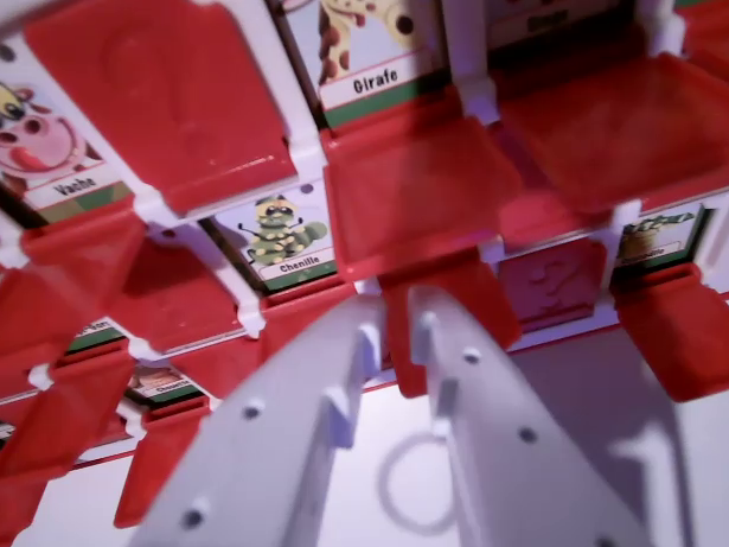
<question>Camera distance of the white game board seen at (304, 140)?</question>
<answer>The depth is 0.072 m.</answer>
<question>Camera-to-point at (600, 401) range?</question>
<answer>Depth: 0.147 m.</answer>
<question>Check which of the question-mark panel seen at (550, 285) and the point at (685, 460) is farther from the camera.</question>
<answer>Probably the point at (685, 460).</answer>
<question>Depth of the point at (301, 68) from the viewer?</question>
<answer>That's 0.069 m.</answer>
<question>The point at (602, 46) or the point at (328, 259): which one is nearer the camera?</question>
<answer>The point at (602, 46) is closer to the camera.</answer>
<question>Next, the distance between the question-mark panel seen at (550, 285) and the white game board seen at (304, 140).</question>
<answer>I'd say 0.078 m.</answer>
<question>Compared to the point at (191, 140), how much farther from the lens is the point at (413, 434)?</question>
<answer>Close to 0.088 m.</answer>
